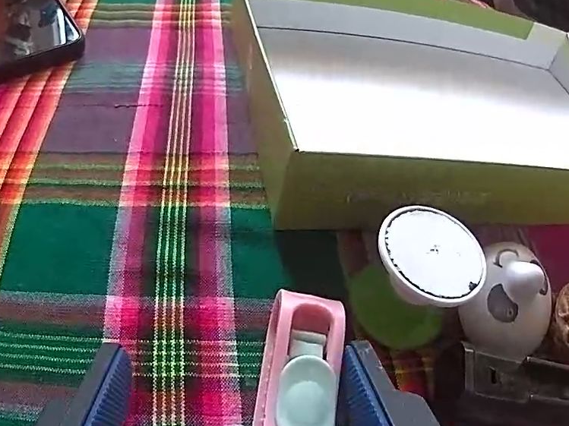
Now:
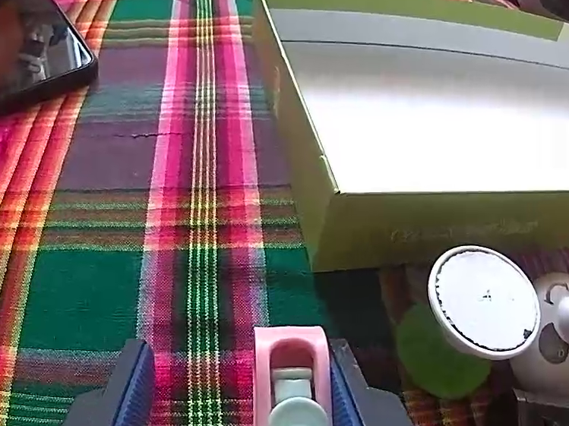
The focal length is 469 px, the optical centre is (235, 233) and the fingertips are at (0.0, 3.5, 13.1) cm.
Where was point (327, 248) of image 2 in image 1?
[286, 205]
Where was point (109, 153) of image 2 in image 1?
[92, 120]
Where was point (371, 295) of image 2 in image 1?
[327, 253]
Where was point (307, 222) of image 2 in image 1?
[270, 184]
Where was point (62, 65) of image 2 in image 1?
[50, 42]
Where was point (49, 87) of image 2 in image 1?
[38, 60]
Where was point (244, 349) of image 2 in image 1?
[208, 295]
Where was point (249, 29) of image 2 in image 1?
[229, 16]
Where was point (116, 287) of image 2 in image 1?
[91, 238]
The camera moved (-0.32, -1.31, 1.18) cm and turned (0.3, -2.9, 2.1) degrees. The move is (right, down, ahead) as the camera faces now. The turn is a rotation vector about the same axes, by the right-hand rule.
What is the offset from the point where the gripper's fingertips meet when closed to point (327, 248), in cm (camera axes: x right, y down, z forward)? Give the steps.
Same point in image 1: (286, 205)
Lens distortion: small
Corrected for the turn = (286, 205) rotated by (-0.3, 2.9, -2.1) degrees = (309, 205)
Shift in y = 205 − 248 = -43 px
Pixels from centre = 205 − 233 = -28 px
Depth = (focal length × move down − pixels from centre × move ahead) ÷ shift = (469 × (-1.31) − (-28) × 1.18) ÷ (-43) = (-614.39 − (-33.04)) ÷ (-43) = -581.35 ÷ (-43) = 13.5 cm
Right of the camera = (x − centre x) × depth ÷ focal length = (327 − 235) × 13.5 ÷ 469 = 2.6 cm
Down from the camera = (y − centre y) × depth ÷ focal length = (248 − 233) × 13.5 ÷ 469 = 0.4 cm
Offset = (right, down, depth) − fingertips = (2.6, 0.4, 13.5) − (0.0, 3.5, 13.1) = (2.6, -3.1, 0.4) cm
Would closing now pinch that exact spot? no
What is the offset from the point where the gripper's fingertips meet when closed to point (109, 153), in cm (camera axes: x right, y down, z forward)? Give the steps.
Same point in image 1: (92, 120)
Lens distortion: too large to triangulate
Depth ≈ 17.9 cm
Right of the camera ≈ -5.0 cm
Down from the camera ≈ -3.2 cm
Offset = (right, down, depth) − fingertips = (-5.0, -3.2, 17.9) − (0.0, 3.5, 13.1) = (-5.0, -6.7, 4.8) cm
Would closing now pinch that exact spot? no
